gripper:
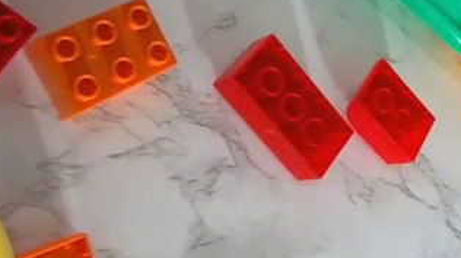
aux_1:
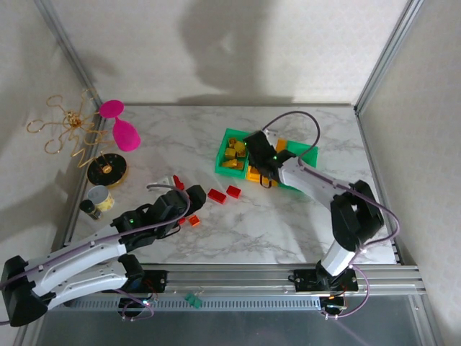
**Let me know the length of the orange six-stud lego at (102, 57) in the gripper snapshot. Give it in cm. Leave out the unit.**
5.0

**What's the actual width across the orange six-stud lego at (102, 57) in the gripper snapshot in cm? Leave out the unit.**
3.0

